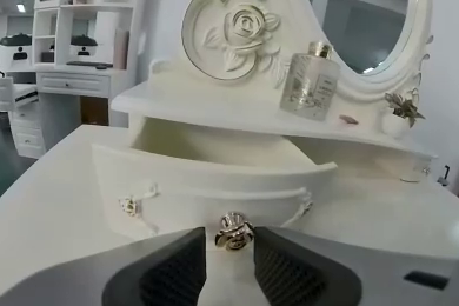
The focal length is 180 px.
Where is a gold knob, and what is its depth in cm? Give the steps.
Pixel: (232, 232)
Endpoints: (230, 250), (241, 213)
Span in pixels = √((241 - 230)² + (250 - 213)²) = 39 px
Real span ≈ 2.2 cm
Depth = focal length × real span / span in pixels = 180 × 2.2 / 39 = 10.2 cm
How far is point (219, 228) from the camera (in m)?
0.102
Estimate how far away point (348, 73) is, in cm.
28.7
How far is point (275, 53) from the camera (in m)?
0.256
